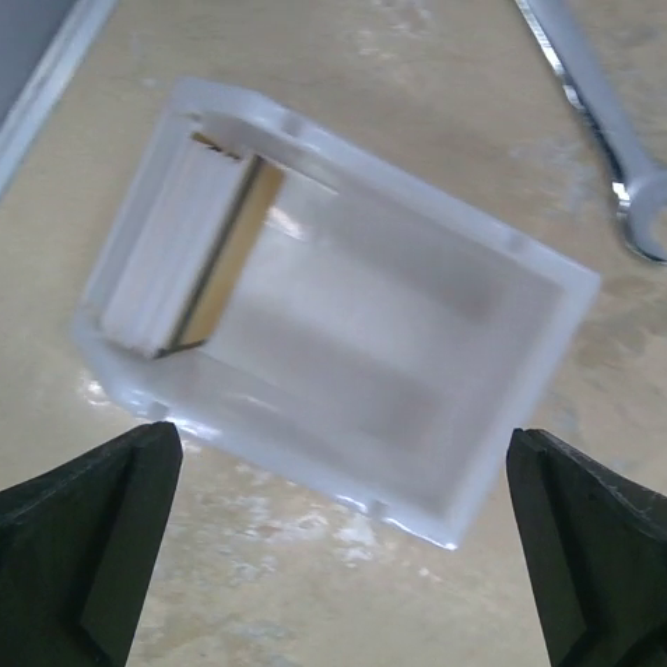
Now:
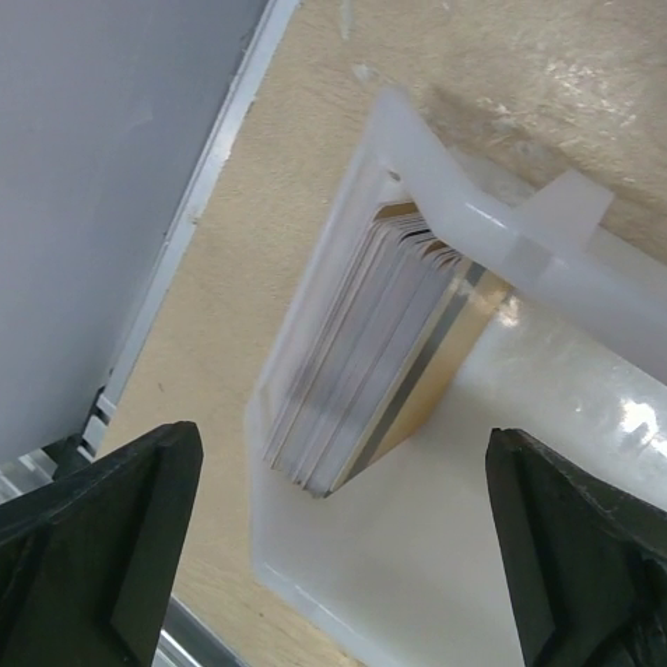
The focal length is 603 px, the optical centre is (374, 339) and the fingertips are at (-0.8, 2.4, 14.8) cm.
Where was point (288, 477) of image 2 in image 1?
[126, 344]
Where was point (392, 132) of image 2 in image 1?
[191, 90]
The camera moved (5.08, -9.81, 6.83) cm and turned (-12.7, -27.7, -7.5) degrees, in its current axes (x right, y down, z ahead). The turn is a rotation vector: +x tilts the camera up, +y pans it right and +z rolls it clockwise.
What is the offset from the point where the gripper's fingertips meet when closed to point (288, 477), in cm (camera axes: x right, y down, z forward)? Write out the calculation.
Same point in image 1: (126, 344)
Lens distortion: small
With the camera's turn undone = (126, 344) rotated by (12.7, 27.7, 7.5) degrees = (439, 198)
Shift in y = 198 - 477 = -279 px
Pixels from centre = 198 - 339 = -141 px
Depth = (focal length · move down - pixels from centre · move ahead) / shift = (603 · (-9.81) - (-141) · 6.83) / (-279) = (-5915.43 - (-963.03)) / (-279) = -4952.4 / (-279) = 17.8 cm
Right of the camera = (x - centre x) · depth / focal length = (288 - 374) · 17.8 / 603 = -2.5 cm
Down from the camera = (y - centre y) · depth / focal length = (477 - 339) · 17.8 / 603 = 4.1 cm
From the fingertips = (right, down, depth) - fingertips = (-2.5, 4.1, 17.8) - (-0.8, 2.4, 14.8) = (-1.7, 1.7, 3.0) cm
Would closing now pinch that exact spot? no
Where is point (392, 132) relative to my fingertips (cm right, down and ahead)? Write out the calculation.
Same point in image 1: (191, 90)
Lens distortion: small
With the camera's turn undone = (191, 90) rotated by (12.7, 27.7, 7.5) degrees = (533, -86)
Shift in y = -86 - 132 = -218 px
Pixels from centre = -86 - 339 = -425 px
Depth = (focal length · move down - pixels from centre · move ahead) / shift = (603 · (-9.81) - (-425) · 6.83) / (-218) = (-5915.43 - (-2902.75)) / (-218) = -3012.68 / (-218) = 13.8 cm
Right of the camera = (x - centre x) · depth / focal length = (392 - 374) · 13.8 / 603 = 0.4 cm
Down from the camera = (y - centre y) · depth / focal length = (132 - 339) · 13.8 / 603 = -4.7 cm
From the fingertips = (right, down, depth) - fingertips = (0.4, -4.7, 13.8) - (-0.8, 2.4, 14.8) = (1.2, -7.1, -1.0) cm
Would closing now pinch that exact spot? no
